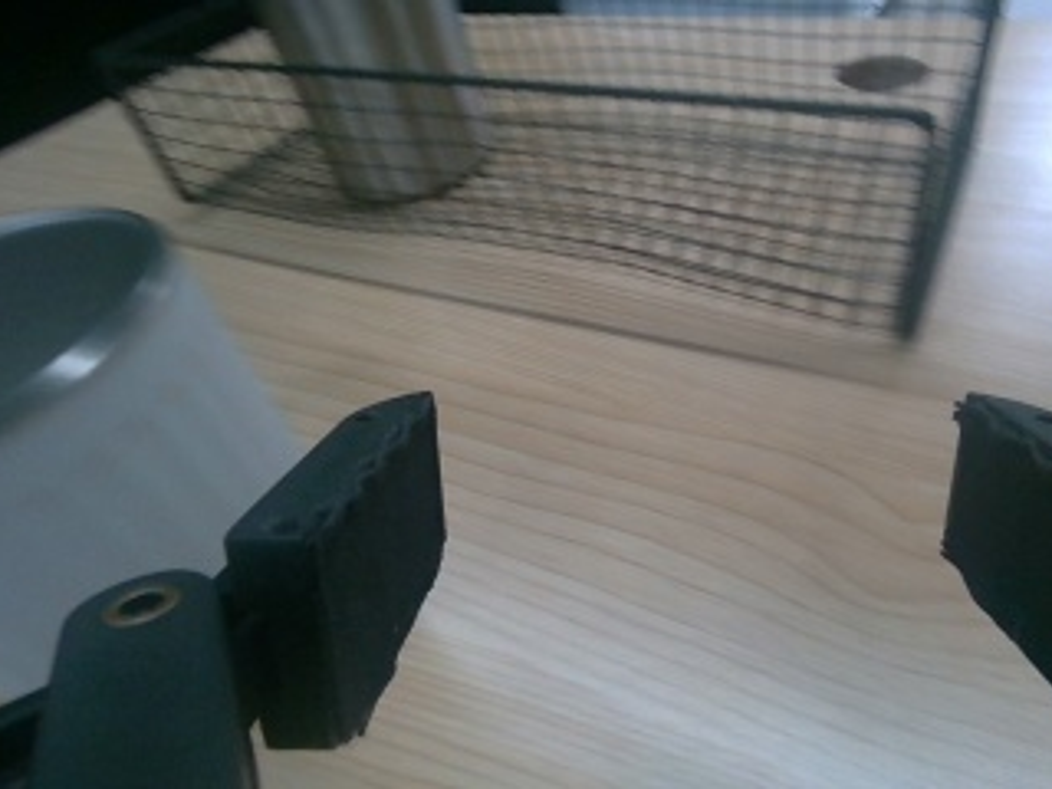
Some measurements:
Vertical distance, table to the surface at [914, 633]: 0.0 inches.
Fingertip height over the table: 3.3 inches.
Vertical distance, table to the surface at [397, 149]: 1.1 inches.
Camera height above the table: 6.6 inches.
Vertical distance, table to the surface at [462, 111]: 1.3 inches.
